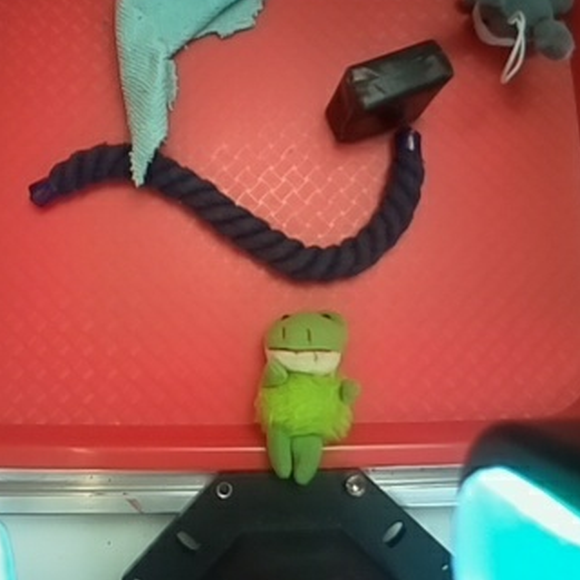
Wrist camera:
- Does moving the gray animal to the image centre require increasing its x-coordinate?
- No.
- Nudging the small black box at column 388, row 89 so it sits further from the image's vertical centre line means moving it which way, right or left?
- Right.
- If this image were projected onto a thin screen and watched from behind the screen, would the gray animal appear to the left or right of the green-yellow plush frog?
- Left.
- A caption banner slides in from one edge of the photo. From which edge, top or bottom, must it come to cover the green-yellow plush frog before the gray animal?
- Bottom.
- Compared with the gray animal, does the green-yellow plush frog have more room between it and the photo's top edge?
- Yes.
